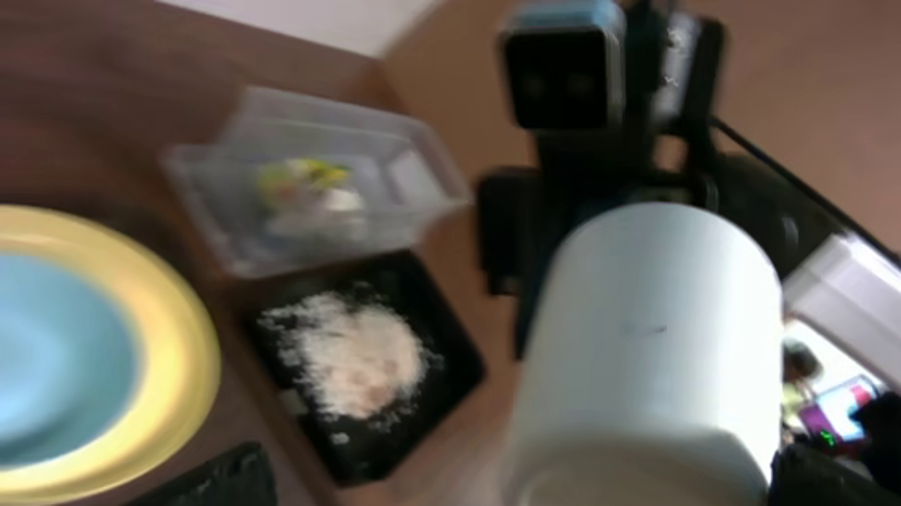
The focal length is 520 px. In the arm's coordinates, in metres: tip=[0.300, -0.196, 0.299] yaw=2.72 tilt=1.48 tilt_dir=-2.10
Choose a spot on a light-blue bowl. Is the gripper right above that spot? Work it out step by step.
Light-blue bowl: pixel (69, 354)
Going straight down, the gripper lands: below the image
Error right in the image ≈ -0.070 m
Error up in the image ≈ 0.177 m
Image right, in the arm's axes = (cos(yaw), sin(yaw)) = (cos(2.72), sin(2.72)) = (-0.912, 0.409)
Image up, in the arm's axes = (-sin(yaw), cos(yaw)) = (-0.409, -0.912)
Move = error right × image right + error up × image up = -0.070 × (-0.912, 0.409) + 0.177 × (-0.409, -0.912) = (-0.009, -0.190) m
Target = tip + move = (0.300, -0.196) + (-0.009, -0.190) = (0.291, -0.386) m
Length of the move = √((-0.009)² + (-0.190)²) = 0.190 m
Lined up (within 0.02 m)? 0.190 ≥ 0.02, so no
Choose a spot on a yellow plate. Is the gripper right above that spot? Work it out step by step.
Yellow plate: pixel (98, 253)
Going straight down, the gripper lands: below the image
Error right in the image ≈ -0.102 m
Error up in the image ≈ 0.237 m
Image right, in the arm's axes = (cos(yaw), sin(yaw)) = (cos(2.72), sin(2.72)) = (-0.912, 0.409)
Image up, in the arm's axes = (-sin(yaw), cos(yaw)) = (-0.409, -0.912)
Move = error right × image right + error up × image up = -0.102 × (-0.912, 0.409) + 0.237 × (-0.409, -0.912) = (-0.004, -0.258) m
Target = tip + move = (0.300, -0.196) + (-0.004, -0.258) = (0.296, -0.454) m
Length of the move = √((-0.004)² + (-0.258)²) = 0.258 m
Lined up (within 0.02 m)? 0.258 ≥ 0.02, so no
